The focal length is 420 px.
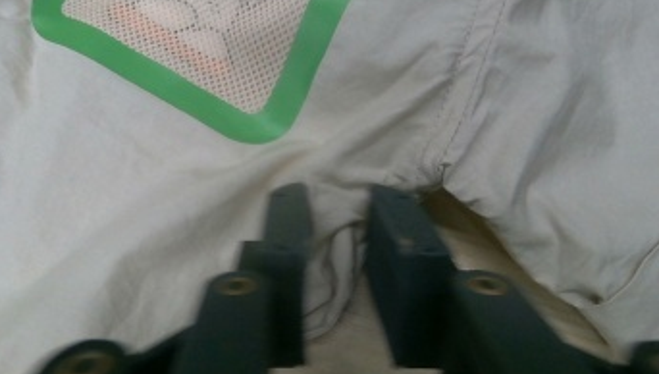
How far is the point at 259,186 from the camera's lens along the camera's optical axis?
94 millimetres

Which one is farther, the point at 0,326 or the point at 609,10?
the point at 609,10

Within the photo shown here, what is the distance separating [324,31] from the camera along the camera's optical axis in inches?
4.04

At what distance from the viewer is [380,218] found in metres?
0.082

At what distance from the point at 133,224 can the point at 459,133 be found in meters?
0.075

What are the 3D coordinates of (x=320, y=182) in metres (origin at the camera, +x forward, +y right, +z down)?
(0.094, -0.002, -0.001)

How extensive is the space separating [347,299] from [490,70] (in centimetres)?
6.1

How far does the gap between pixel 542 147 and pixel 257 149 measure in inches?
2.54

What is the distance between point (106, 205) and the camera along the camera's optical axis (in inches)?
3.56

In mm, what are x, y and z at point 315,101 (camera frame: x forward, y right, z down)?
(100, -4, -20)

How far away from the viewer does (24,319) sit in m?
0.082

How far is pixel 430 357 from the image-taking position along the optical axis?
0.250ft

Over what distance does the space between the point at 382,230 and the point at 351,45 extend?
0.047 m

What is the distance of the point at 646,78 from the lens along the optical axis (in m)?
0.107

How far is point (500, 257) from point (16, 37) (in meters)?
0.131

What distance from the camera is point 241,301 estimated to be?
0.063m

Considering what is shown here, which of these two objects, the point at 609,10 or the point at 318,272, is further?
the point at 609,10

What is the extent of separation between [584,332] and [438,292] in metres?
0.046

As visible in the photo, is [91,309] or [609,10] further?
[609,10]

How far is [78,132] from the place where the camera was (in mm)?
92

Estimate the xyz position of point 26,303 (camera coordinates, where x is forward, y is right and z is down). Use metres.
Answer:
(0.083, -0.064, 0.025)
